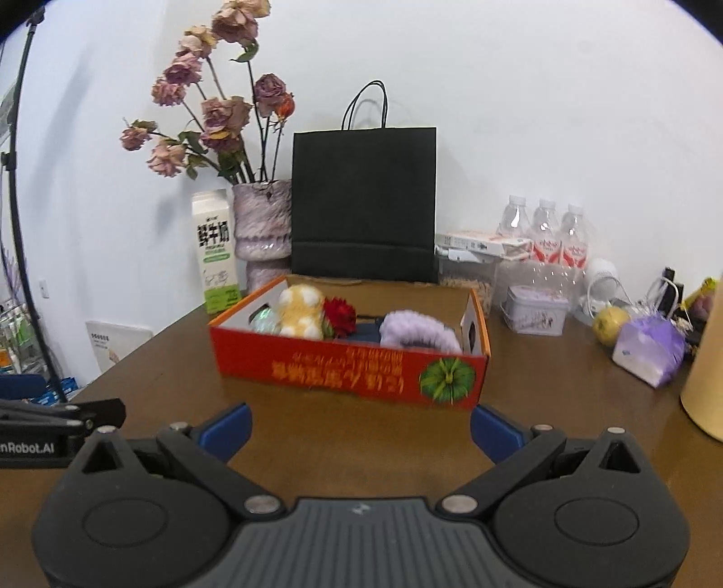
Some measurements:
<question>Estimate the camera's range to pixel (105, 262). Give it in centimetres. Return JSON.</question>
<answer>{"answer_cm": 83.4}</answer>
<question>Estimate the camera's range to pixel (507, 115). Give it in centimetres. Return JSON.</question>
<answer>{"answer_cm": 49.8}</answer>
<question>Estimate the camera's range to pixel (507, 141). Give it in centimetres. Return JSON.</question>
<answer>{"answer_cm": 52.0}</answer>
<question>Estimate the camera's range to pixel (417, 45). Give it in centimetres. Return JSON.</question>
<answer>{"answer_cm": 47.2}</answer>
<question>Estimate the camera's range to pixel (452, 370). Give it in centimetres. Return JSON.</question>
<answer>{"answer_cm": 32.6}</answer>
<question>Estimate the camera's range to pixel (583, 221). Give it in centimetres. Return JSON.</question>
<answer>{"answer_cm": 51.7}</answer>
